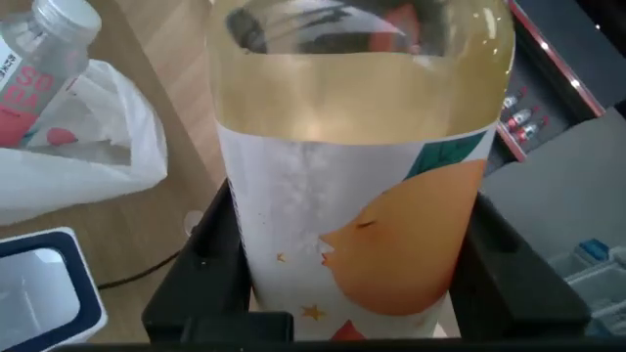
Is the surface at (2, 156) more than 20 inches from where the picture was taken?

No

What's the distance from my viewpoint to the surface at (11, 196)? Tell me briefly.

Close to 10.5 inches.

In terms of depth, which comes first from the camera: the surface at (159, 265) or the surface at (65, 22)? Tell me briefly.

The surface at (65, 22) is closest.

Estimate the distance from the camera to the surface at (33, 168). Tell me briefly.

Roughly 10.6 inches from the viewpoint.

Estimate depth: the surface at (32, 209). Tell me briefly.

11.5 inches or so.

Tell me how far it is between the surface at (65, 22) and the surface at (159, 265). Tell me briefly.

10.2 inches

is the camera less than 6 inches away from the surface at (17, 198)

No

